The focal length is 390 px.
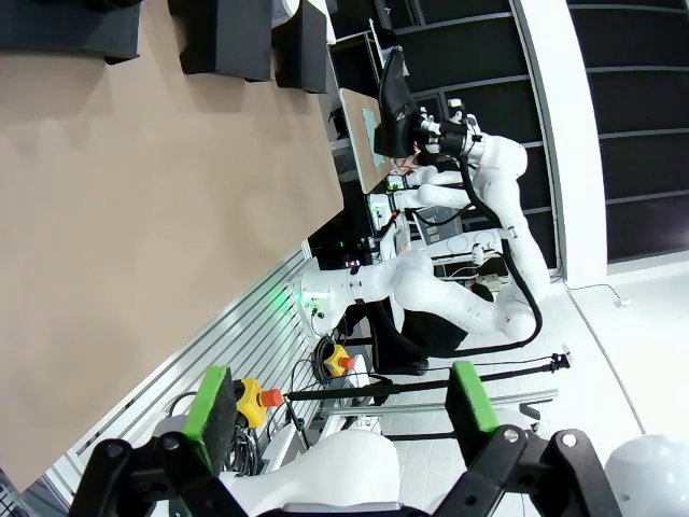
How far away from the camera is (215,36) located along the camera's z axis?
51.3 cm

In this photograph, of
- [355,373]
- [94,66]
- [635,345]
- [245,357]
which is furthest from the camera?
[635,345]

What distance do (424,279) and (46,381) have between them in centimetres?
90.6

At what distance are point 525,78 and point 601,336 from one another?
106.51 inches

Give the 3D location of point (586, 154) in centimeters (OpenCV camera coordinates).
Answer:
(247.1, -111.8, 334.0)

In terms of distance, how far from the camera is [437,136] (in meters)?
0.915

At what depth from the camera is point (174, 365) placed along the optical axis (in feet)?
2.096

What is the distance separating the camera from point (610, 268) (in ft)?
11.812

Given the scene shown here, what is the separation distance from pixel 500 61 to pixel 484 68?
186mm

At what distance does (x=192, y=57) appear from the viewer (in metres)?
0.533

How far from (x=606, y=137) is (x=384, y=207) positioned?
278.6cm

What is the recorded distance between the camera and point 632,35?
105.90 inches

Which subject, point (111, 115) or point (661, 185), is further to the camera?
point (661, 185)

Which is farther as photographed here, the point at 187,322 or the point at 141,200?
the point at 187,322

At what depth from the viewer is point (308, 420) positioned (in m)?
1.074

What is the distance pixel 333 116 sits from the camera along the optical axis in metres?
3.889

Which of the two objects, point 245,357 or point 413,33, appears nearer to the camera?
point 245,357

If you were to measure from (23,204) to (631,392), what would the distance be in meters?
3.020

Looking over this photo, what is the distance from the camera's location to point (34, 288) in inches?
11.28

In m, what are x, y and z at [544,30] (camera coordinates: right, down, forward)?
(2.005, -2.335, 3.045)

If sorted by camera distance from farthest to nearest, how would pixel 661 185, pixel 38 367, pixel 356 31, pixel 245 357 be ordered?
pixel 356 31
pixel 661 185
pixel 245 357
pixel 38 367

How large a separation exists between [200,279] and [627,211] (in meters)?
4.369

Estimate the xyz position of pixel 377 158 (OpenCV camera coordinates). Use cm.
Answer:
(22.7, -71.0, 256.2)
